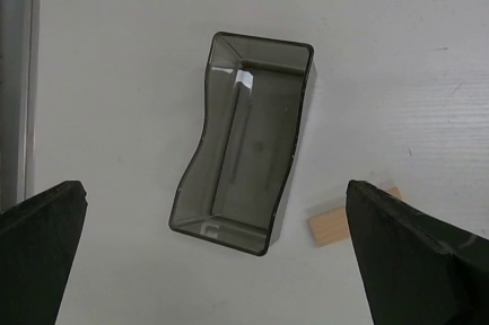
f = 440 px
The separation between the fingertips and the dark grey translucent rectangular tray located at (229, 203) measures 9.8 in.
